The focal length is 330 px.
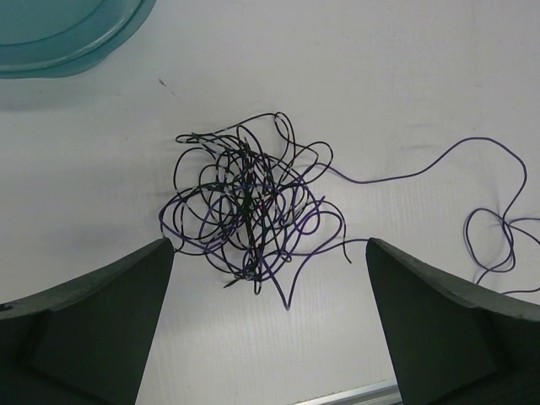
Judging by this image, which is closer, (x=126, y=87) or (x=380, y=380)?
(x=126, y=87)

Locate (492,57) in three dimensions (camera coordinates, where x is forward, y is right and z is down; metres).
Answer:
(0.318, 0.234, -0.158)

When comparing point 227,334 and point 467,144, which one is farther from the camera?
point 467,144

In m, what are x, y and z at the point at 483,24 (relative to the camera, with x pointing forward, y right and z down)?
(0.314, 0.223, -0.189)

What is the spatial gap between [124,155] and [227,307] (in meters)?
0.143

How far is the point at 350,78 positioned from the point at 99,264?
0.258 m

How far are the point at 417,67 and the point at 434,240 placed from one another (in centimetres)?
16.4

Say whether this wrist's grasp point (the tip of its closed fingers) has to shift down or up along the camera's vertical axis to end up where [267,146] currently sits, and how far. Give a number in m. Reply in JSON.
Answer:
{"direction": "up", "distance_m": 0.073}

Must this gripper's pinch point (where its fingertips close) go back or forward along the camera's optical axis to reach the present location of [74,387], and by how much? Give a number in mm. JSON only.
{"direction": "back", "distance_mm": 70}

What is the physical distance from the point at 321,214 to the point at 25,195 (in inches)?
8.85

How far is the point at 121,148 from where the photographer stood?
24.9 cm

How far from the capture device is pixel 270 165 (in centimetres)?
27.1

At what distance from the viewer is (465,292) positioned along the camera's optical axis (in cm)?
8.3

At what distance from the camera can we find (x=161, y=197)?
0.836 ft

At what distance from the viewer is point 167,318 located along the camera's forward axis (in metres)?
0.258

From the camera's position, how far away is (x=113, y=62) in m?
0.248

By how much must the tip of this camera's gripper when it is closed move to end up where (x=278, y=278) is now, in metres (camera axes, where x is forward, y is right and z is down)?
(0.126, 0.016, 0.037)

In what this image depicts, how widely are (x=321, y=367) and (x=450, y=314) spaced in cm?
23.5

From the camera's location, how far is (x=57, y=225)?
24.0 centimetres

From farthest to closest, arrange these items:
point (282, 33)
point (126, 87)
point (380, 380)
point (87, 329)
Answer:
point (380, 380) > point (282, 33) > point (126, 87) > point (87, 329)

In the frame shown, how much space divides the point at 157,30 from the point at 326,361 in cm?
30.8

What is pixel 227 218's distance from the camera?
0.264 meters

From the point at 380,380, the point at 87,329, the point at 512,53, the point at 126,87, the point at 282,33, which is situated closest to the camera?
the point at 87,329

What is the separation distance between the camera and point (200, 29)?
0.854 feet

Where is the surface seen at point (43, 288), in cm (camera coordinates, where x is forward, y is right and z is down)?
(23.9, -15.6, 5.4)

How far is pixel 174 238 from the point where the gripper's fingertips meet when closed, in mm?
126

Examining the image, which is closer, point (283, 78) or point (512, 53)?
point (283, 78)
